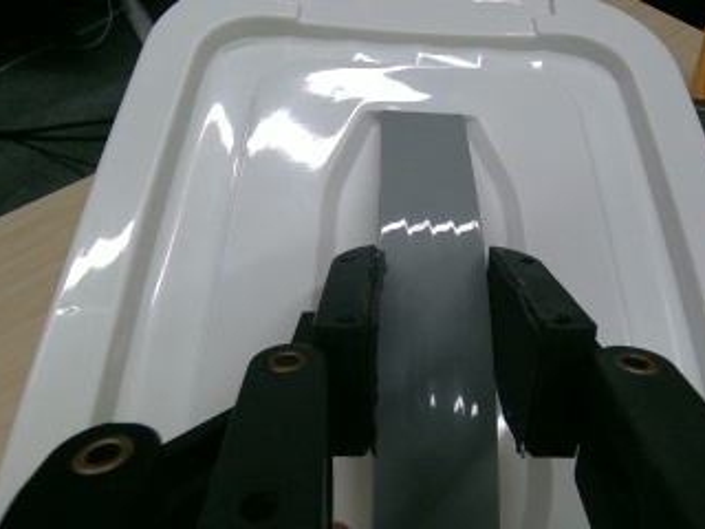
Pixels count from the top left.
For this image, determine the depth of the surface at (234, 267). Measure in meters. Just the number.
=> 0.167
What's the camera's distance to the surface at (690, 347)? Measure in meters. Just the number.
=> 0.147
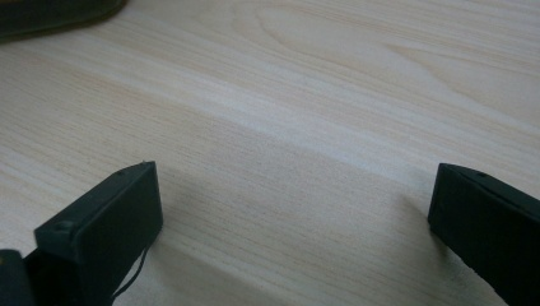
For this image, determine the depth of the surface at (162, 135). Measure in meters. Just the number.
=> 0.114
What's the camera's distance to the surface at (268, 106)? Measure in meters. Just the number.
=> 0.121
